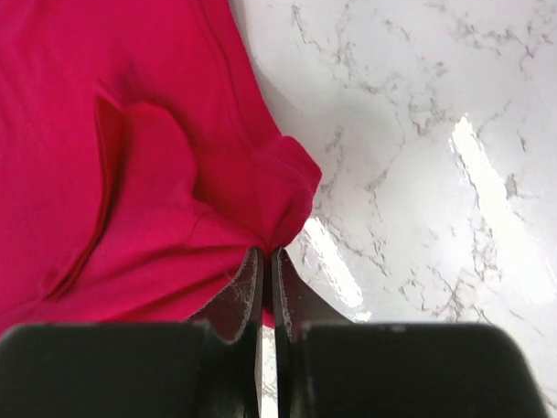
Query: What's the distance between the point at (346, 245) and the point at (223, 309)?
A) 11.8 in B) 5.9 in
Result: B) 5.9 in
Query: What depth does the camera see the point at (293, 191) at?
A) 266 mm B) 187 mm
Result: B) 187 mm
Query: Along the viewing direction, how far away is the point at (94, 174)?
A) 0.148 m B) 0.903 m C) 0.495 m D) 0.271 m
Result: D) 0.271 m
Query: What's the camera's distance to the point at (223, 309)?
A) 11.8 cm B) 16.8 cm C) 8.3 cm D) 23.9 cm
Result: C) 8.3 cm
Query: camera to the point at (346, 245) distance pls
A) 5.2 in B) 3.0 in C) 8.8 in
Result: C) 8.8 in
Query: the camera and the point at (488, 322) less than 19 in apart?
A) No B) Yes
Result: B) Yes
